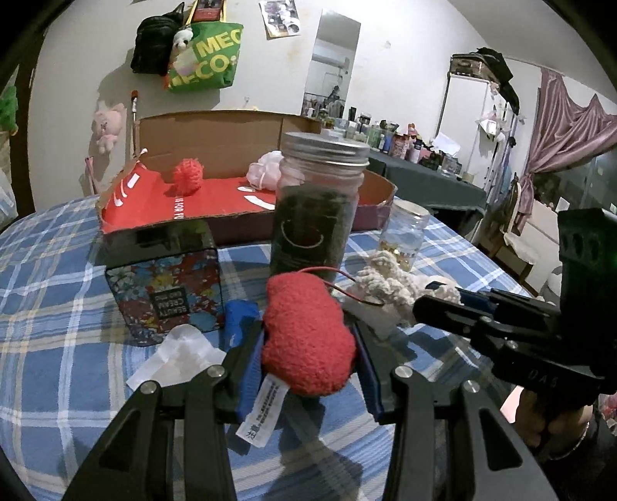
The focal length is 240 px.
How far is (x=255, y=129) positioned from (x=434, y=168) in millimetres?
1371

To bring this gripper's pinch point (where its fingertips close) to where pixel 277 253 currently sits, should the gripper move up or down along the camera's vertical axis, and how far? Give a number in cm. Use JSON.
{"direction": "up", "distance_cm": 4.5}

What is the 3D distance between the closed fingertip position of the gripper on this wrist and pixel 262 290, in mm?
76

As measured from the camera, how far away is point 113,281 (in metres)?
0.094

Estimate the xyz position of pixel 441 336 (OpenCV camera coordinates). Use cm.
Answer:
(11.7, 6.1, 18.0)

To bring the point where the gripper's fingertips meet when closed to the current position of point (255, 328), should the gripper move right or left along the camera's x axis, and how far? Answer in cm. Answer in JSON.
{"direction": "left", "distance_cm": 2.5}

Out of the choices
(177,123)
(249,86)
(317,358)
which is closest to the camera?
(317,358)

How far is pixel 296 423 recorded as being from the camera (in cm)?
11.0

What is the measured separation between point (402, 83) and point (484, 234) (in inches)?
73.02

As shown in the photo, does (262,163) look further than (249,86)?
No

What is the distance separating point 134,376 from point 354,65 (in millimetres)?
1714

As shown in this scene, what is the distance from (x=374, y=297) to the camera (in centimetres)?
16.1

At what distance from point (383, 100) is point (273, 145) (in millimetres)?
1415

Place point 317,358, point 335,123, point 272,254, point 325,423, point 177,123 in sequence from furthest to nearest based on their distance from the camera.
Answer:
1. point 335,123
2. point 177,123
3. point 272,254
4. point 325,423
5. point 317,358

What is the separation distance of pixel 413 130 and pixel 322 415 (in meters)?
1.956

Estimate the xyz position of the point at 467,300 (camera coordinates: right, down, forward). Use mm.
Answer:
(116, 24, 144)

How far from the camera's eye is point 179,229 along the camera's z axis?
0.430 feet

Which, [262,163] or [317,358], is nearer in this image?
[317,358]

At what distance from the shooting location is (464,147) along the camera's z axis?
4.727 ft

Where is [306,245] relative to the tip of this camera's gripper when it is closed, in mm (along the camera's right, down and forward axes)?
(-1, -49, 23)

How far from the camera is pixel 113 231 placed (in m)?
0.159

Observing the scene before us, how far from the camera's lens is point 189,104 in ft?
2.912

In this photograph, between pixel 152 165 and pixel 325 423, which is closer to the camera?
pixel 325 423

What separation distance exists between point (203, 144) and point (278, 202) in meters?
0.331

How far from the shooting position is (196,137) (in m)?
0.350

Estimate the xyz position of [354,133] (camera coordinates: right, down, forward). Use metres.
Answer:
(0.269, -0.786, 1.220)

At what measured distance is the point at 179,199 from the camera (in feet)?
1.036
